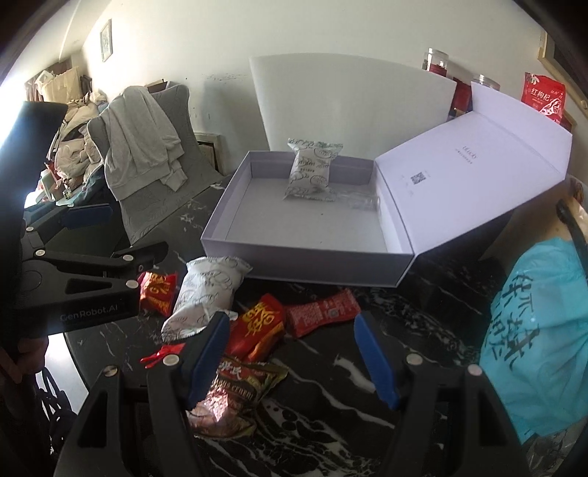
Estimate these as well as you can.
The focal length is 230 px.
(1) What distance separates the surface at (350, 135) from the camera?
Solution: 36.5 centimetres
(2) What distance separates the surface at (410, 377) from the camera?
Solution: 6.3 centimetres
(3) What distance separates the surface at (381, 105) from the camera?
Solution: 29.4 centimetres
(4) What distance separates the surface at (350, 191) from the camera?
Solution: 37.4 centimetres
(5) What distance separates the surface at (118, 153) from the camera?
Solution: 56.1 centimetres
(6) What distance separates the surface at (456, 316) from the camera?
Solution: 21.9 centimetres
